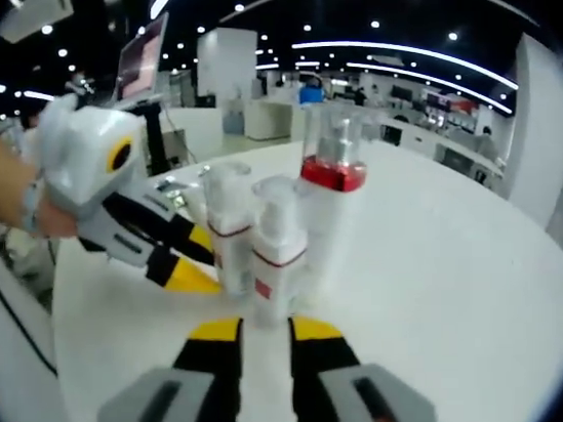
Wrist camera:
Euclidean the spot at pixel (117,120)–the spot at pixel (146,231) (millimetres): 107
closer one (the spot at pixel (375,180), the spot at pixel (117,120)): spot at pixel (117,120)
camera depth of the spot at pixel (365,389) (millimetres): 42
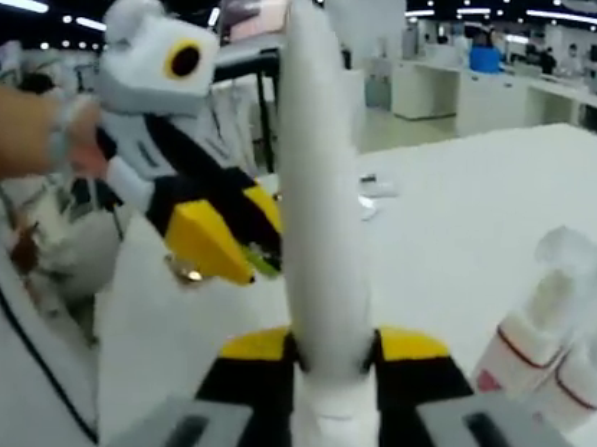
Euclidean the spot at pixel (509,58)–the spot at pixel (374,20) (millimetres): 2378
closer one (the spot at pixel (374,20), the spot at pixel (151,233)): spot at pixel (151,233)
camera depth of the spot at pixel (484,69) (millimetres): 2094
